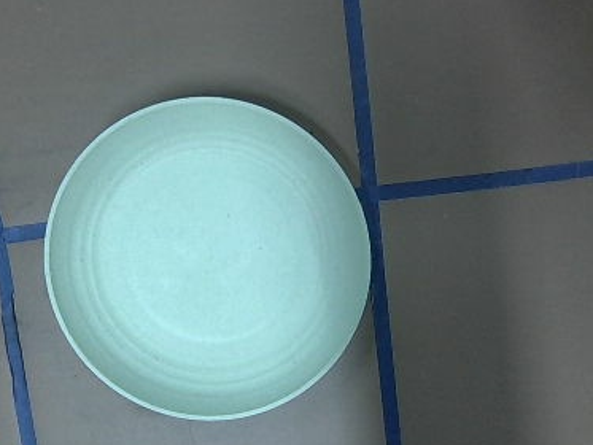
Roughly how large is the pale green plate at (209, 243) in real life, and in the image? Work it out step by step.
Physical size: about 20.1 cm
Opposite edges: (45, 258), (369, 258)
Size in pixels = 369 - 45 = 324 px
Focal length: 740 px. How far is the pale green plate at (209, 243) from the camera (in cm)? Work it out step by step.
Distance from the camera = focal length * physical size / size in pixels = 740 * 20.1 / 324 = 45.9 cm
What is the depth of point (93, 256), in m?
0.474
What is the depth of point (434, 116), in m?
0.463
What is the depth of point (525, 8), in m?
0.453
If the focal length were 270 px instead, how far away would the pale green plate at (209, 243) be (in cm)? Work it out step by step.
Distance from the camera = focal length * physical size / size in pixels = 270 * 20.1 / 324 = 16.8 cm
